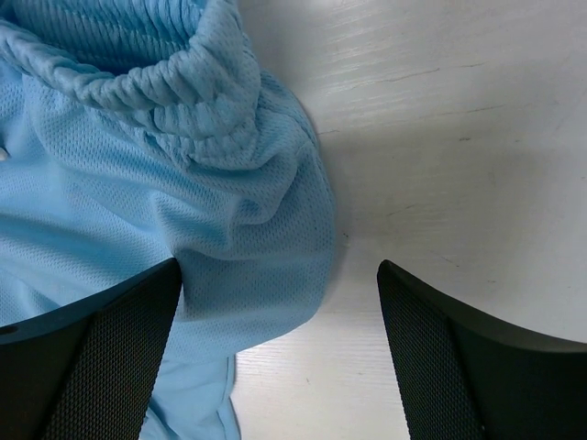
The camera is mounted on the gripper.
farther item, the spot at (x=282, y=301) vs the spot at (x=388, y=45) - the spot at (x=282, y=301)
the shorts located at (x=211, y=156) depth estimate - 11.8 centimeters
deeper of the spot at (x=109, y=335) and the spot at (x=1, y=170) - the spot at (x=1, y=170)
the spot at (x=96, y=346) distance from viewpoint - 8.6 centimeters
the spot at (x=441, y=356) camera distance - 8.5 centimeters
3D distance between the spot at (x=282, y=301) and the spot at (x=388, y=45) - 10.8 centimeters
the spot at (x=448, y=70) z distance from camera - 10.6 centimeters
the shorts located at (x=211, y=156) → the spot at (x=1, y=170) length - 12.7 centimeters
